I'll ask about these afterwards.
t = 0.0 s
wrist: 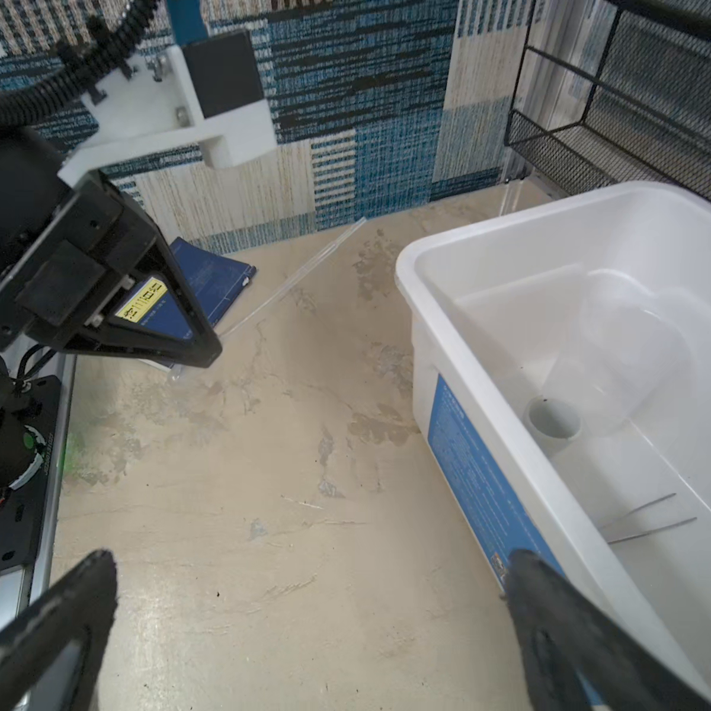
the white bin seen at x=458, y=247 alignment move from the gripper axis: Right: 111 mm, then up: 19 mm.
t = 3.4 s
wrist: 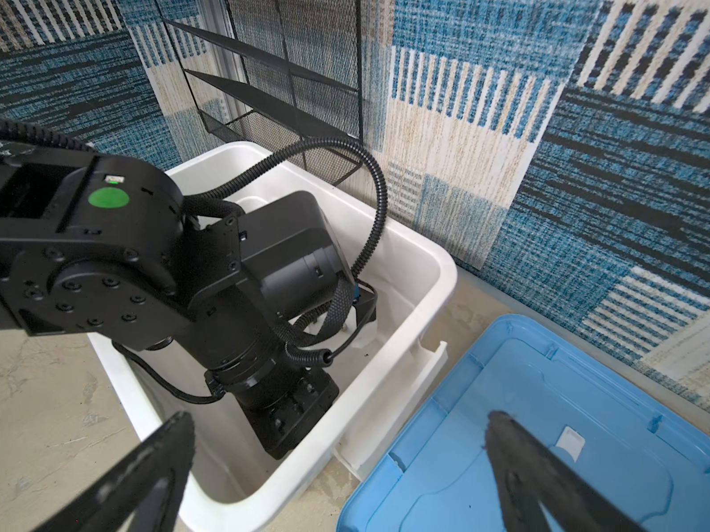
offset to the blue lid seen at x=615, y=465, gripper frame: Right: 273 mm, then down: 212 mm, then forward: 114 mm.
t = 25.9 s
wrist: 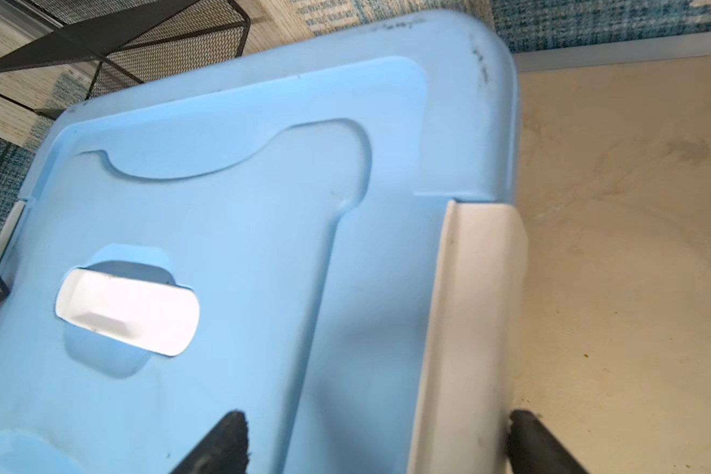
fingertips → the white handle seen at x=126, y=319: 122 mm.
